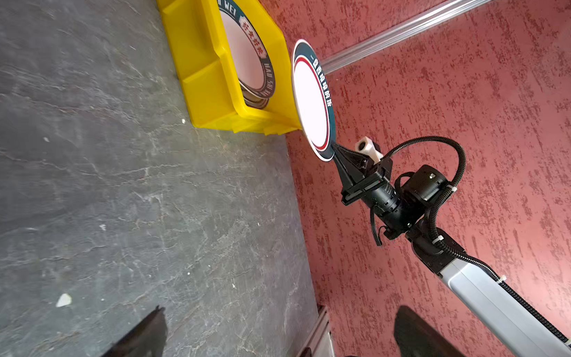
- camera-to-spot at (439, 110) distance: 0.688 m
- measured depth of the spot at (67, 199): 0.191 m
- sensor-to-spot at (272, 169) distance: 0.607 m
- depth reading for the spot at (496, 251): 0.603 m
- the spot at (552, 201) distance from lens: 0.575 m
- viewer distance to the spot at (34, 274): 0.161 m
